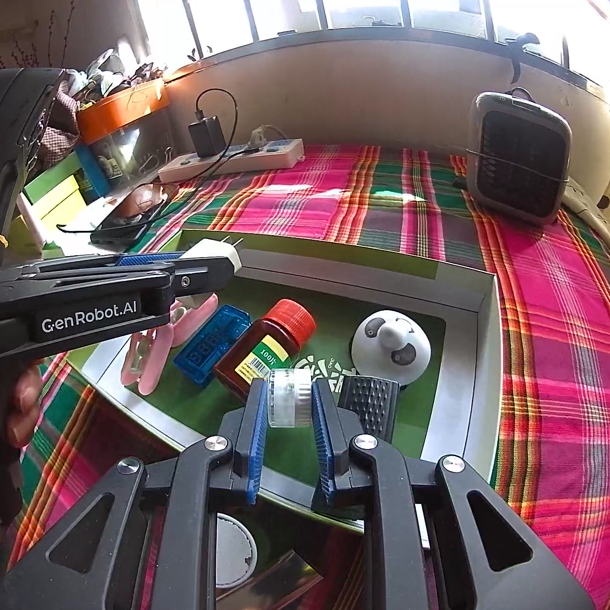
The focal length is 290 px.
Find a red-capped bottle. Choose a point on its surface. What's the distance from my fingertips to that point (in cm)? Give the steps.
Where the fingertips would meet: pixel (288, 394), depth ~ 12.9 cm
Red-capped bottle: pixel (276, 337), depth ~ 14.6 cm
Forward = object depth - fingertip depth = 14.6 - 12.9 = 1.7 cm
Right of the fingertips ~ -0.6 cm
Down from the fingertips ~ -2.5 cm
Total distance = sqrt(forward**2 + right**2 + down**2) = sqrt(1.7**2 + (-0.6)**2 + (-2.5)**2) = 3.1 cm
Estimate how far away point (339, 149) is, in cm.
40.8
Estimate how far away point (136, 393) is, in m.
0.169
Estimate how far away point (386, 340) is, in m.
0.140
